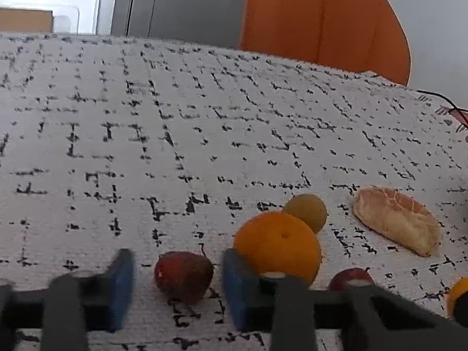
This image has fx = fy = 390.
Operator: If this photo were printed as a transparency, would the speckled cloth near 22,159 appear on the right or left when viewed face-up?
Robot: left
Operator: When the speckled cloth near 22,159 is dragged toward the photo's centre, which side of it leads, right or left?
Robot: right
Operator: If someone named the wrong side of the small orange fruit near 275,240 for the dark red fruit near 182,273 from the camera's view, which side would a correction say: left or right?
Robot: left
Operator: If this photo were rotated a quarter turn clockwise, would the yellowish round fruit near 307,207 end up below or above the dark red fruit near 182,273?
Robot: below
